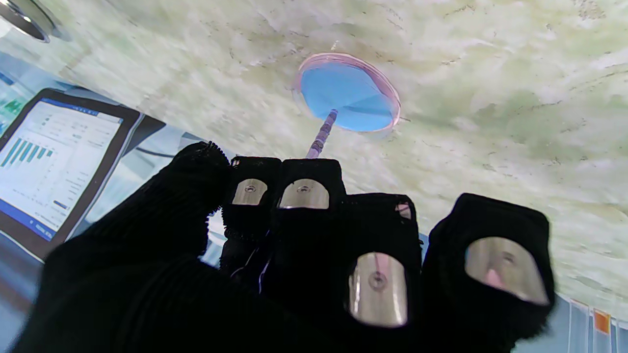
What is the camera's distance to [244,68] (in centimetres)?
25.0

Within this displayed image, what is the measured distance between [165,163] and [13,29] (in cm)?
34.7

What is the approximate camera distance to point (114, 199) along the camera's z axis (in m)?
0.569

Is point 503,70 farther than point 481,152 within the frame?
No

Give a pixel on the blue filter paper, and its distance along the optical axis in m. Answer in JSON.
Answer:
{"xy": [346, 100], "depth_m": 0.218}

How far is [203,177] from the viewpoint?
0.300ft

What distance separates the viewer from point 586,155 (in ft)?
0.535

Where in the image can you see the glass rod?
(321,135)

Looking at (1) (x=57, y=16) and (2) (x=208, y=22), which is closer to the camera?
(2) (x=208, y=22)

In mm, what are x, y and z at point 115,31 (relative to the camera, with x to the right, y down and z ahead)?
(-223, -164, 301)

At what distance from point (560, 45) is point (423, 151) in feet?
0.411

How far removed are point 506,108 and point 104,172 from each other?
0.737 meters

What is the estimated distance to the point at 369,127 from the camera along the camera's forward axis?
23.8 cm

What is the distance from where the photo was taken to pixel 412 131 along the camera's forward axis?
0.726 feet

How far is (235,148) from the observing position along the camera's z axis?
1.635ft

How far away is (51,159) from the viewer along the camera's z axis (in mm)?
636

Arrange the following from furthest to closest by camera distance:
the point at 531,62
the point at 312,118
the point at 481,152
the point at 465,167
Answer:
1. the point at 312,118
2. the point at 465,167
3. the point at 481,152
4. the point at 531,62

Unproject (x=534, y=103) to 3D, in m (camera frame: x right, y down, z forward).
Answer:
(0.126, -0.041, 0.149)

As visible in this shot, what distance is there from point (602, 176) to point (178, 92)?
44.5 cm
